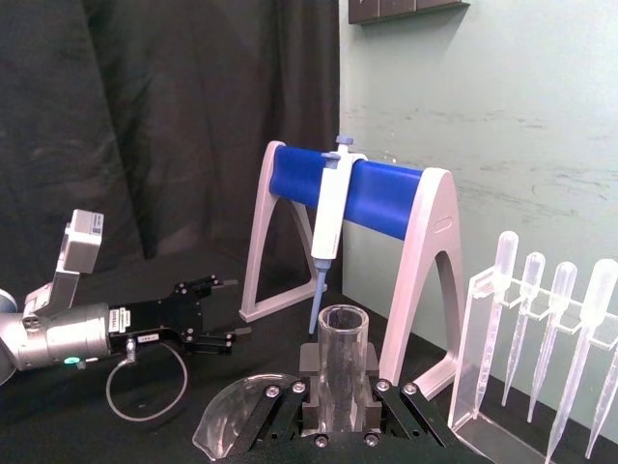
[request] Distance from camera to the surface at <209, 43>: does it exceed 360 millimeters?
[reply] yes
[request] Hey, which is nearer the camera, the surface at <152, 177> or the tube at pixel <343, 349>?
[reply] the tube at pixel <343, 349>
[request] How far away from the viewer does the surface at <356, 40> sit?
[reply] 868 millimeters
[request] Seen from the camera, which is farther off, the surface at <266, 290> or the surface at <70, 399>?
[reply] the surface at <266, 290>
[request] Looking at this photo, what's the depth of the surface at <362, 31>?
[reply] 851 millimeters
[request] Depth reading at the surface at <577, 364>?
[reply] 301 millimeters
